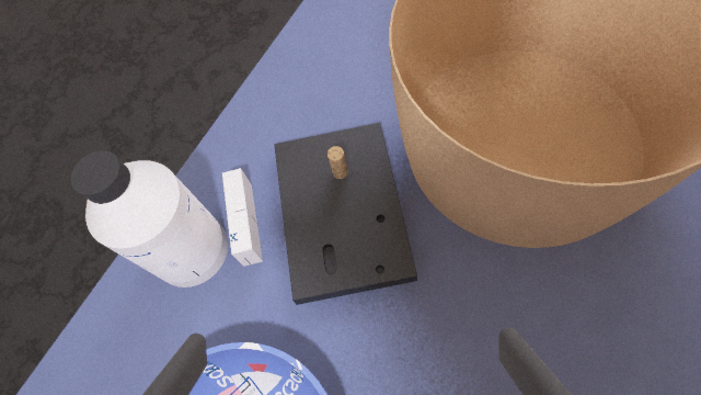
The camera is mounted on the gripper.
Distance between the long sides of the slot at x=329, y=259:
1.0 centimetres
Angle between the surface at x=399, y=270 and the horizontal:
0°
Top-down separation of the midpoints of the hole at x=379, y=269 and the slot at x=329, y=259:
4.1 centimetres
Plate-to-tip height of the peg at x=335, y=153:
3.2 centimetres
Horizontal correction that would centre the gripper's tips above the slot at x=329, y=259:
10.5 centimetres
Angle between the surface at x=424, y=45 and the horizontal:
84°
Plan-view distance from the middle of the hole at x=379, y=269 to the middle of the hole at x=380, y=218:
4.3 centimetres
